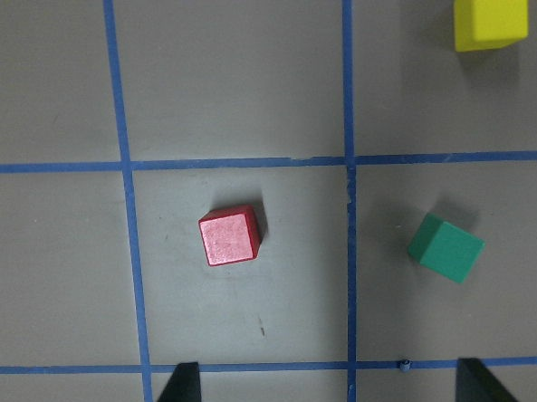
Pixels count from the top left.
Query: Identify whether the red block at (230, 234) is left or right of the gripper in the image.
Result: left
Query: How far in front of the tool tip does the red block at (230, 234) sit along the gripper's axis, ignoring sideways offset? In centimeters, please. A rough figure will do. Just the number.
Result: 25
